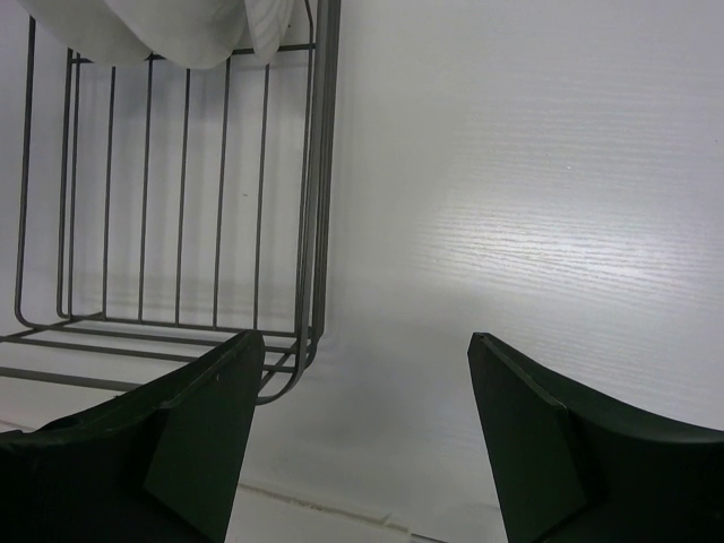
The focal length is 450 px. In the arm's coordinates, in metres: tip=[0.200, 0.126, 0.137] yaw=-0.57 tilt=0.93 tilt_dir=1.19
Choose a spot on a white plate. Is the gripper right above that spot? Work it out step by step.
White plate: pixel (84, 25)
Going straight down, the gripper lands at: (418, 321)
Offset right in the picture ≈ -0.162 m
Offset up in the picture ≈ 0.160 m
Picture right, in the arm's axes = (cos(yaw), sin(yaw)) = (cos(-0.57), sin(-0.57)) = (0.842, -0.540)
Picture up, in the arm's axes = (-sin(yaw), cos(yaw)) = (0.540, 0.842)
Move = offset right × picture right + offset up × picture up = -0.162 × (0.842, -0.540) + 0.160 × (0.540, 0.842) = (-0.050, 0.222) m
Target = tip + move = (0.200, 0.126) + (-0.050, 0.222) = (0.150, 0.348) m
Length of the move = √((-0.050)² + 0.222²) = 0.228 m
Lined up (within 0.02 m)? 0.228 ≥ 0.02, so no
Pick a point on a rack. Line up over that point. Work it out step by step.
Rack: pixel (104, 321)
Going straight down, the gripper lands at: (418, 321)
Offset right in the picture ≈ -0.240 m
Offset up in the picture ≈ -0.002 m
Picture right, in the arm's axes = (cos(yaw), sin(yaw)) = (cos(-0.57), sin(-0.57)) = (0.842, -0.540)
Picture up, in the arm's axes = (-sin(yaw), cos(yaw)) = (0.540, 0.842)
Move = offset right × picture right + offset up × picture up = -0.240 × (0.842, -0.540) + (-0.002) × (0.540, 0.842) = (-0.203, 0.128) m
Target = tip + move = (0.200, 0.126) + (-0.203, 0.128) = (-0.003, 0.254) m
Length of the move = √((-0.203)² + 0.128²) = 0.240 m
Lined up to begin with (within 0.02 m)? 0.240 ≥ 0.02, so no
